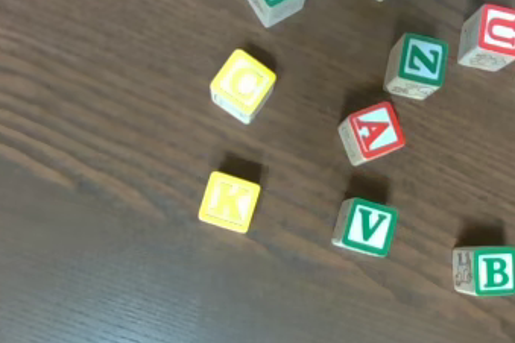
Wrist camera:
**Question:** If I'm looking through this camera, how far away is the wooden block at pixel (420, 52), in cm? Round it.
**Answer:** 31 centimetres

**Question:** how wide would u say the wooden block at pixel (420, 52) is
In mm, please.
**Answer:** 35 millimetres

